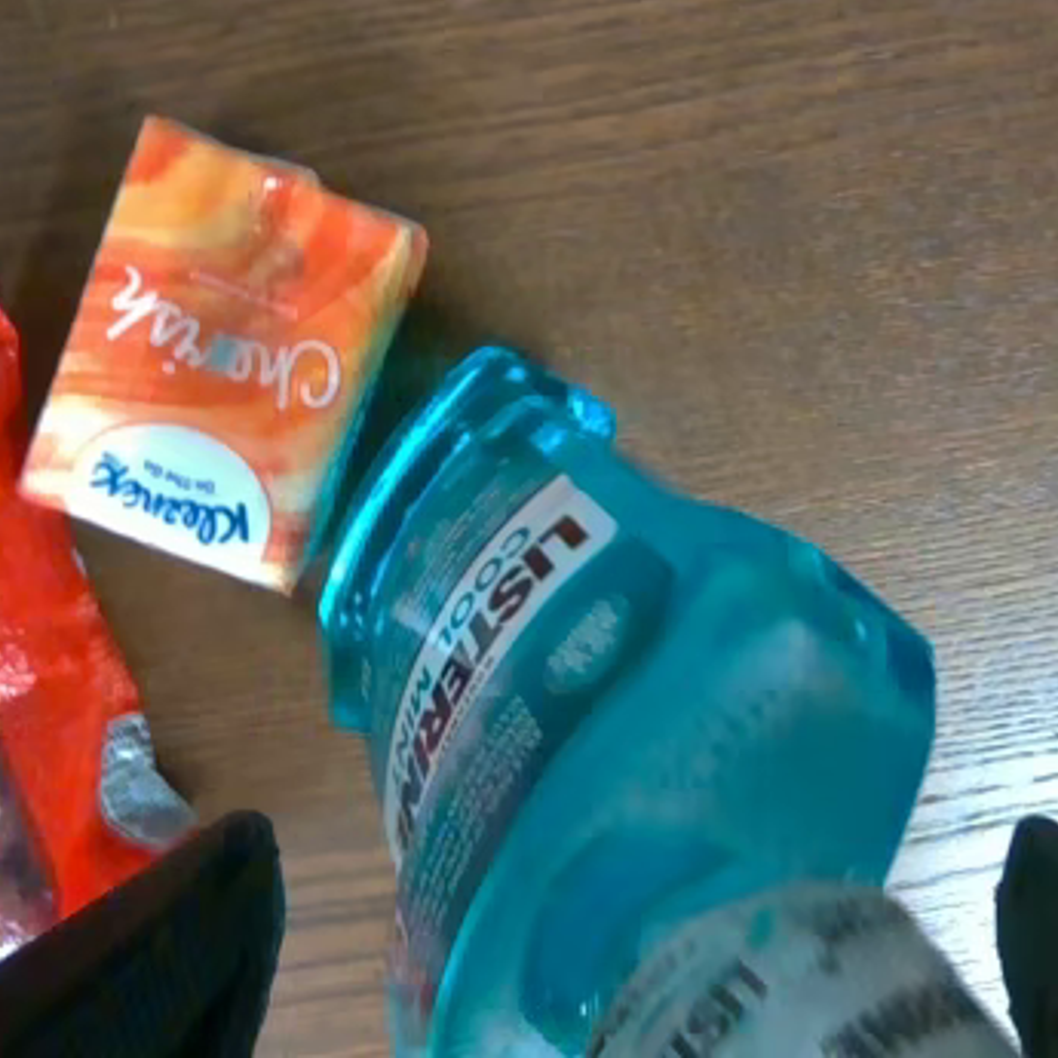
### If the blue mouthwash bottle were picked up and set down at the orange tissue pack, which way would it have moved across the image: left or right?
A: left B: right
A

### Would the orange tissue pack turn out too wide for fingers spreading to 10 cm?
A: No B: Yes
A

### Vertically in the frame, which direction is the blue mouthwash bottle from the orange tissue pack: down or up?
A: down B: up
A

